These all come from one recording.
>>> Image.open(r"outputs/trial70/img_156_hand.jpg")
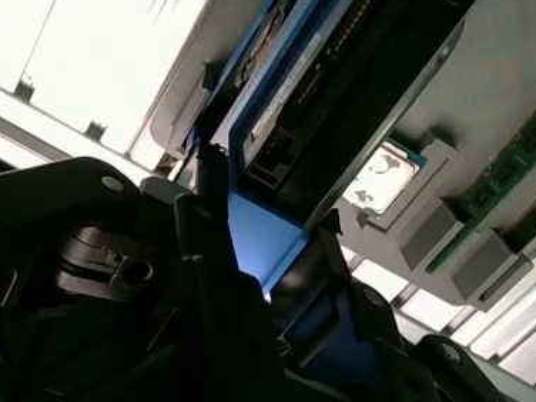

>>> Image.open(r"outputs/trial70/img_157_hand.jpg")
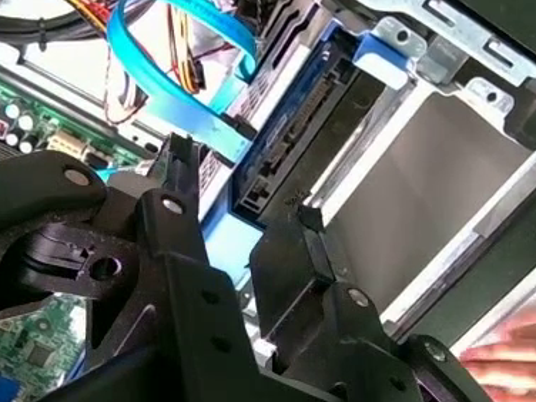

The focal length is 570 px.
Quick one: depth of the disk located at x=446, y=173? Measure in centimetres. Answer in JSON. {"result_cm": 26.0}
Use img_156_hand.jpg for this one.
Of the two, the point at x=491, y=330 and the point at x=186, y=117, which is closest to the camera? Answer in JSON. {"result": "point at x=186, y=117"}
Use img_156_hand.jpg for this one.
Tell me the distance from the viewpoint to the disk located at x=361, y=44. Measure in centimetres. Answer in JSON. {"result_cm": 13.2}
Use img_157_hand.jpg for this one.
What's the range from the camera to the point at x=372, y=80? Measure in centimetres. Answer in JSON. {"result_cm": 19.2}
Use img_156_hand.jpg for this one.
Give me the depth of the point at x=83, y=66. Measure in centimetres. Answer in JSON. {"result_cm": 26.7}
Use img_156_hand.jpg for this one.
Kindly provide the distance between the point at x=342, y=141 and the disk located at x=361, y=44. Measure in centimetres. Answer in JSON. {"result_cm": 2.2}
